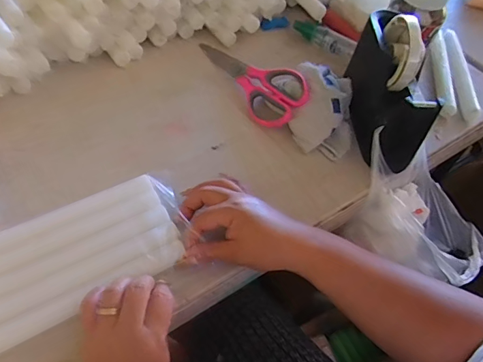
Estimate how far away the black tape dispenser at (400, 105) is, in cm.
50.7
